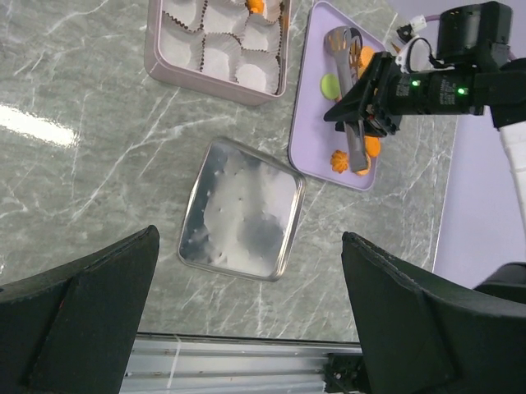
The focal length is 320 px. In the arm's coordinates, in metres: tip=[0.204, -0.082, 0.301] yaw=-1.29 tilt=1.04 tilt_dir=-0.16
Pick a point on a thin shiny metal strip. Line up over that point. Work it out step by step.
Thin shiny metal strip: at (218, 365)
Going straight down, the gripper lands at: (116, 214)
Error right in the picture ≈ 0.141 m
Error up in the picture ≈ -0.224 m
Picture right, in the arm's axes = (cos(yaw), sin(yaw)) = (cos(-1.29), sin(-1.29)) = (0.277, -0.961)
Picture up, in the arm's axes = (-sin(yaw), cos(yaw)) = (0.961, 0.277)
Move = error right * picture right + error up * picture up = 0.141 * (0.277, -0.961) + (-0.224) * (0.961, 0.277) = (-0.176, -0.198) m
Target = tip + move = (0.204, -0.082) + (-0.176, -0.198) = (0.028, -0.280) m
Length of the move = sqrt((-0.176)^2 + (-0.198)^2) = 0.265 m
Lined up before the move (within 0.02 m)? 0.265 >= 0.02, so no
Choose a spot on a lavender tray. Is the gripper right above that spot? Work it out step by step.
Lavender tray: at (315, 139)
Going straight down, the gripper lands at: (116, 214)
Error right in the picture ≈ 0.320 m
Error up in the picture ≈ 0.126 m
Picture right, in the arm's axes = (cos(yaw), sin(yaw)) = (cos(-1.29), sin(-1.29)) = (0.277, -0.961)
Picture up, in the arm's axes = (-sin(yaw), cos(yaw)) = (0.961, 0.277)
Move = error right * picture right + error up * picture up = 0.320 * (0.277, -0.961) + 0.126 * (0.961, 0.277) = (0.210, -0.273) m
Target = tip + move = (0.204, -0.082) + (0.210, -0.273) = (0.414, -0.355) m
Length of the move = sqrt(0.210^2 + (-0.273)^2) = 0.344 m
Lined up (within 0.02 m)? 0.344 >= 0.02, so no
